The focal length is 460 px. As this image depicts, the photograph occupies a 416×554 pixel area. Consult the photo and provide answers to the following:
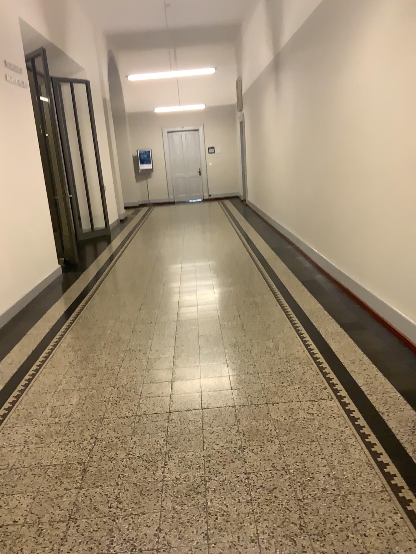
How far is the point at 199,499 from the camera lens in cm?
207

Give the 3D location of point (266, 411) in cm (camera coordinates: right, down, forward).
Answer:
(35, 84, 275)

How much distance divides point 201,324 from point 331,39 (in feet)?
10.4

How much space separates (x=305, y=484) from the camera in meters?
2.11

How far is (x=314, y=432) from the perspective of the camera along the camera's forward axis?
2.50 meters

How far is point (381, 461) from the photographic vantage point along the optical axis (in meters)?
2.22

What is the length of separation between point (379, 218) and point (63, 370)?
2798mm

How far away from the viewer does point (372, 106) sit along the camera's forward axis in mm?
3764

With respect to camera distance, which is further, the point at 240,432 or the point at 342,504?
the point at 240,432

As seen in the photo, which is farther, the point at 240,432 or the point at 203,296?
the point at 203,296

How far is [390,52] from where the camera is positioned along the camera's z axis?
11.2 feet

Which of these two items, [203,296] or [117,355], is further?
[203,296]

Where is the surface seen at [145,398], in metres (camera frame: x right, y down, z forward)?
(-0.40, 0.83, 3.01)

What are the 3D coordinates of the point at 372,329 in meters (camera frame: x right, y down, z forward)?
(1.36, 0.48, 3.79)

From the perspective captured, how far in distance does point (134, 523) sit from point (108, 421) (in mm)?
852

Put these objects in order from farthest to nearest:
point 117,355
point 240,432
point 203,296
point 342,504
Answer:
point 203,296 > point 117,355 > point 240,432 > point 342,504

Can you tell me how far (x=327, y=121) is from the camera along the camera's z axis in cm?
494

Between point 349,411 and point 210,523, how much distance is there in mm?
1095

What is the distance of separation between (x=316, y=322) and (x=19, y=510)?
276cm

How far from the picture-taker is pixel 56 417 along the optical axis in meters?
2.86

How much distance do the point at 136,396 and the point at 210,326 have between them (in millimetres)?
1245

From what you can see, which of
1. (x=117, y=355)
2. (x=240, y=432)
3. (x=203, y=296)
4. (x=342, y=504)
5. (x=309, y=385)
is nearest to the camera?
(x=342, y=504)

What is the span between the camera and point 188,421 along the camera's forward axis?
270 centimetres
